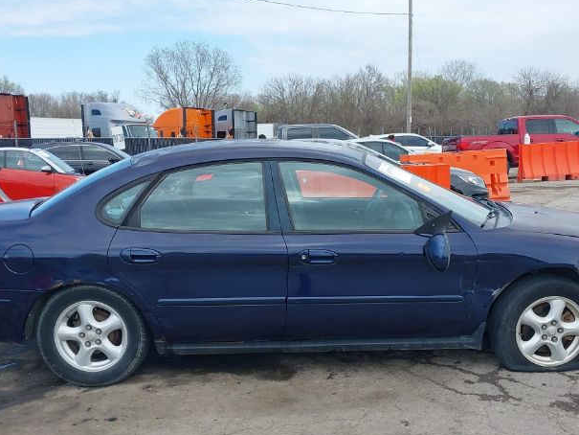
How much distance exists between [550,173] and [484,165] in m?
5.33

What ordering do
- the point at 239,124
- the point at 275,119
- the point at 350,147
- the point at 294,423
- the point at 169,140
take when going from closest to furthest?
the point at 294,423, the point at 350,147, the point at 169,140, the point at 239,124, the point at 275,119

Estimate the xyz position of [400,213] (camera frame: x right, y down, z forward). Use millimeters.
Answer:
(723, -28, 3856)

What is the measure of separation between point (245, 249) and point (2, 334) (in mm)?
1689

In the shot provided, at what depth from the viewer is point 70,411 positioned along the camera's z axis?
3.62 metres

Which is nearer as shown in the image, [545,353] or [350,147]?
[545,353]

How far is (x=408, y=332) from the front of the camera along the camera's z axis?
3.82 metres

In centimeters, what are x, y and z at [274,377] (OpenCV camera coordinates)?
(-10, 106, 396)

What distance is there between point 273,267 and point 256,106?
63031mm

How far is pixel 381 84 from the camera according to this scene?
57024mm

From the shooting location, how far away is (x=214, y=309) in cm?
378

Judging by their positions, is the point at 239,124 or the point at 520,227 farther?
the point at 239,124

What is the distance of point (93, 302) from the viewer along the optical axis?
3.82 metres

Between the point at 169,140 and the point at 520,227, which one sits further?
the point at 169,140

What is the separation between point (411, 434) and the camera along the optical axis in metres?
3.17

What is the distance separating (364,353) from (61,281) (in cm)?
214

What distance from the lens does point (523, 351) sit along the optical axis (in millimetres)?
3816

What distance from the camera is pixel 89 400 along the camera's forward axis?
12.3ft

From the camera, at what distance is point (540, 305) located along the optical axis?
381cm

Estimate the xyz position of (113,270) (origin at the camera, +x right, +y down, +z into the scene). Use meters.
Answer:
(-1.09, 0.33, 3.76)

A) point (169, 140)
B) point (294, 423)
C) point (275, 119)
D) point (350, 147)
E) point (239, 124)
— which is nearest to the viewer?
point (294, 423)

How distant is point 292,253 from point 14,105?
24.9 metres

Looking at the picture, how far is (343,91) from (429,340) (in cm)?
5441
